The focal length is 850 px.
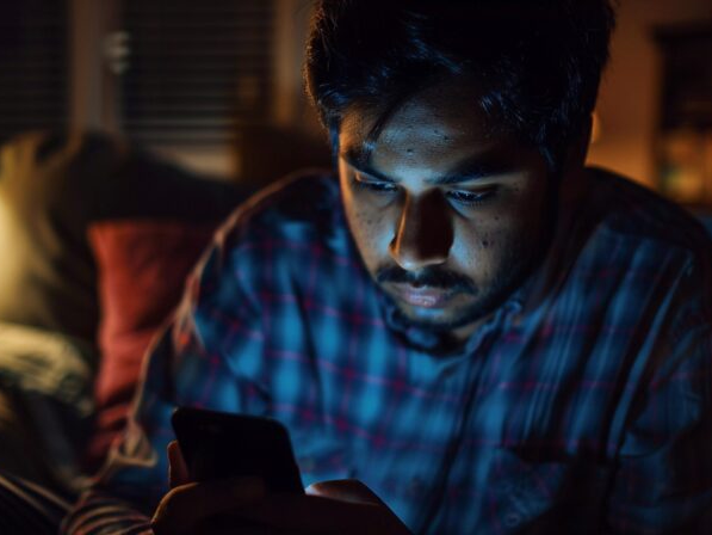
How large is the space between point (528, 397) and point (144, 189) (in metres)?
0.90

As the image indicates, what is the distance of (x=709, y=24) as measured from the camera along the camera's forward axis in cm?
301

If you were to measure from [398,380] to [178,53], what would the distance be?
2206mm

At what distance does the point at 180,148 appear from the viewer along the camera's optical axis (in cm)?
290

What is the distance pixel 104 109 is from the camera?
2927 millimetres

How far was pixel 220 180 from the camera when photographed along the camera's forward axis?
1.57m

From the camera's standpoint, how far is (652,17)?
129 inches

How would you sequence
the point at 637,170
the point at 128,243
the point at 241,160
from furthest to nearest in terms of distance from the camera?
the point at 637,170, the point at 241,160, the point at 128,243

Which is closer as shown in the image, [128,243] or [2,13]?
[128,243]

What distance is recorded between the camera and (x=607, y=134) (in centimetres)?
340

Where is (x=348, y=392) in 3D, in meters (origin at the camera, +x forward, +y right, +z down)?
(1.01, -0.01, 0.15)

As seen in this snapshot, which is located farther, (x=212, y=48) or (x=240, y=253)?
(x=212, y=48)

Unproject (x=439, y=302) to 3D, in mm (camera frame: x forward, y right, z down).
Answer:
(858, 84, 35)

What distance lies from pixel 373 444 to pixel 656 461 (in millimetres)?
306

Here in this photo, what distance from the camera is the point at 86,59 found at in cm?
289

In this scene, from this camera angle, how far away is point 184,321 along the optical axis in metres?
1.02

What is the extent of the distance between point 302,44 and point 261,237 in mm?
280

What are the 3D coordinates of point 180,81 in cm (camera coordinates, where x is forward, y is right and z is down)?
(291, -61, -64)

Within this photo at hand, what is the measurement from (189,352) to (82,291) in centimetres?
61

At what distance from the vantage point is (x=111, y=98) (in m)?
2.93

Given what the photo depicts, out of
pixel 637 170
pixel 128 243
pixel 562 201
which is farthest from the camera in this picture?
pixel 637 170

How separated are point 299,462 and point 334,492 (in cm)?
28
